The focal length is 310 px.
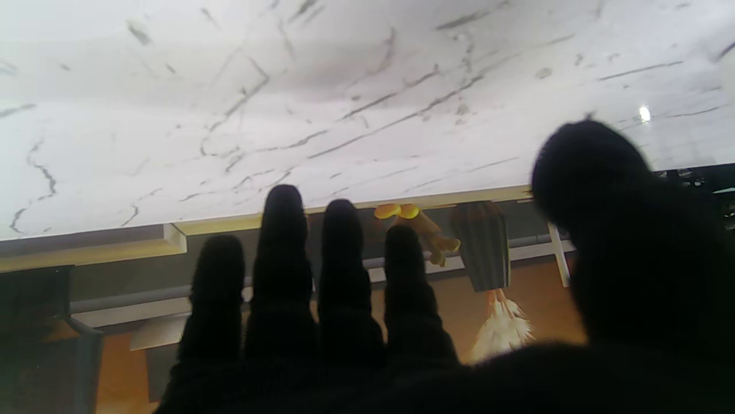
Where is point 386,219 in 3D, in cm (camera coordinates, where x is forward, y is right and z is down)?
(65.4, 6.2, 2.6)

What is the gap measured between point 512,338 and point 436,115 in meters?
0.64

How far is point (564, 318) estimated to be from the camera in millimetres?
686

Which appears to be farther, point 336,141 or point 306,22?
point 336,141

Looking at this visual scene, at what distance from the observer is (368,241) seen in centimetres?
63.8

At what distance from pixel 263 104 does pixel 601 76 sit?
17.4cm

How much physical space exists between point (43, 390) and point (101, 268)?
0.646 ft

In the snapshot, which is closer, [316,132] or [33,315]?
[316,132]

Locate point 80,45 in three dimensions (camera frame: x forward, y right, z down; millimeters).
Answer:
(106, -95, -56)

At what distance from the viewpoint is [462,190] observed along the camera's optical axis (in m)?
0.38

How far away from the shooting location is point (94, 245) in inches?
20.31

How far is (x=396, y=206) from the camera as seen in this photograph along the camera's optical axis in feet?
2.17

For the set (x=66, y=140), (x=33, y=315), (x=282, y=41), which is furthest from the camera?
(x=33, y=315)

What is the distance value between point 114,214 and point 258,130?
23.9 centimetres

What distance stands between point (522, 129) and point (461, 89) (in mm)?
86

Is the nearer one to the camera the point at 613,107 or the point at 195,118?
the point at 195,118

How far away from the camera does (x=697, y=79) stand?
17.4cm

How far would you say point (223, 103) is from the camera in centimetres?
15.0

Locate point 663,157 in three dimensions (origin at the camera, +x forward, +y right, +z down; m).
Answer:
(0.320, 0.319, -0.051)

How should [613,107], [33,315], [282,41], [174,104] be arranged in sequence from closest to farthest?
[282,41]
[174,104]
[613,107]
[33,315]

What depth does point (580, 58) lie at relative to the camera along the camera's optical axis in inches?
5.69

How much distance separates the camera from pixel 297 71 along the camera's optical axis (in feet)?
0.43

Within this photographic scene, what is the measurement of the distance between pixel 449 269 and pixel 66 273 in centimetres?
69.3
